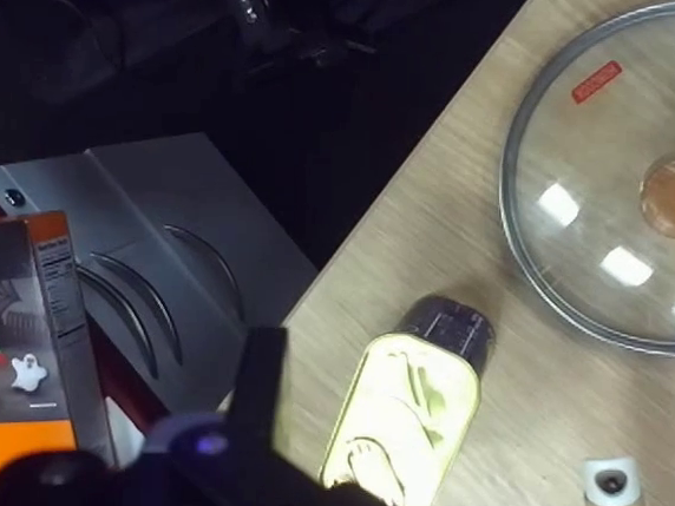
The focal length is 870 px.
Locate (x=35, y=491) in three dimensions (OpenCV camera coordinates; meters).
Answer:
(-0.036, 0.028, 0.104)

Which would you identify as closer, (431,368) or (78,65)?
(431,368)

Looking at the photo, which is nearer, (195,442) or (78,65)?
(195,442)

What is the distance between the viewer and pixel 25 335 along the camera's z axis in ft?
2.41

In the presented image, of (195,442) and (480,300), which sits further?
(480,300)

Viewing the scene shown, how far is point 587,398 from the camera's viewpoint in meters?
0.46

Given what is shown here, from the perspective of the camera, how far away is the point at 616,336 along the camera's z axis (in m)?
0.44

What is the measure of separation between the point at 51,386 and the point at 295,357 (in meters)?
0.32

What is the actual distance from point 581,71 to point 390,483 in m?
0.22

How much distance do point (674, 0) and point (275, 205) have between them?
3.153 feet

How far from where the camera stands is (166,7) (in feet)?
1.65

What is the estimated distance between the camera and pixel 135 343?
2.804ft

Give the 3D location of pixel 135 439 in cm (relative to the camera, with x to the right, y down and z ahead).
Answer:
(-18.2, 16.9, 79.2)

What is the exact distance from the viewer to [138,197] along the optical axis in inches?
41.11

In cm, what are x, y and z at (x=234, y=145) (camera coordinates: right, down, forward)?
(-15.7, -16.4, 133.0)

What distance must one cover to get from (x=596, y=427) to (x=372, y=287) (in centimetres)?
14.3

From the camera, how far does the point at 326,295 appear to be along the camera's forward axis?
49.1 centimetres

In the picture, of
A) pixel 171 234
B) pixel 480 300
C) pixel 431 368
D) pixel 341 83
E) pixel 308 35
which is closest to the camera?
pixel 431 368

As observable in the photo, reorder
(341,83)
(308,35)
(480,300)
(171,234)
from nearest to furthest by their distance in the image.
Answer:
(480,300)
(308,35)
(171,234)
(341,83)

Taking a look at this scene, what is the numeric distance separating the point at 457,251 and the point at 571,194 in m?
0.07

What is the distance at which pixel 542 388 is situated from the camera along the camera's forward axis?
466mm

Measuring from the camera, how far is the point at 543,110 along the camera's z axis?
434mm

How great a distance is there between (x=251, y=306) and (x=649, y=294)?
0.70m
